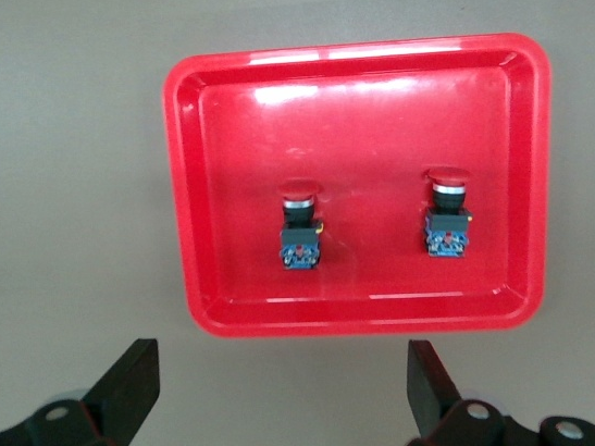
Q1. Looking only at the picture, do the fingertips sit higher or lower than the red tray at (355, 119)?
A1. In the picture, the fingertips appear lower than the red tray at (355, 119).

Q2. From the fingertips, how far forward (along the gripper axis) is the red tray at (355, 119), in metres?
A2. Looks like 0.234 metres.

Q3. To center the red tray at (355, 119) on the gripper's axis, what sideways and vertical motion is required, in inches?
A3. You'd move 2.0 inches to the right and 4.2 inches up.

